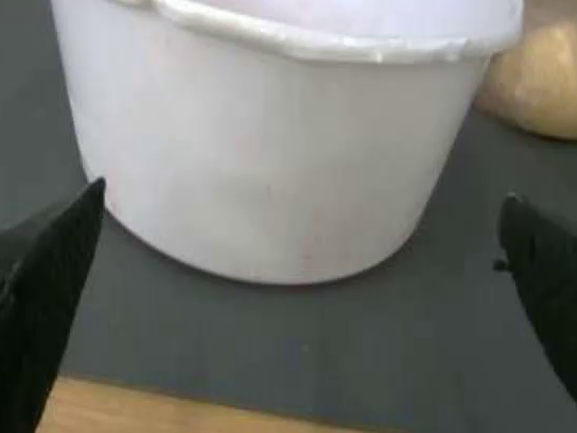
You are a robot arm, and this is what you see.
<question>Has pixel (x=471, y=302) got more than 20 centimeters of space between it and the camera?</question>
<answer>Yes.</answer>
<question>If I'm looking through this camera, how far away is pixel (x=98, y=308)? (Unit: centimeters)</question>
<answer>20.0 centimeters.</answer>
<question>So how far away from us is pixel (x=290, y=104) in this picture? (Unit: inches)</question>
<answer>6.7 inches.</answer>
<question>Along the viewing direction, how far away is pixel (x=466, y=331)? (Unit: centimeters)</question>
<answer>22.7 centimeters.</answer>
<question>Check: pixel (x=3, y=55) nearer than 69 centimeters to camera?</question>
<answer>Yes.</answer>
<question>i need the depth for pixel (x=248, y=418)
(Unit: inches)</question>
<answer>7.0 inches.</answer>
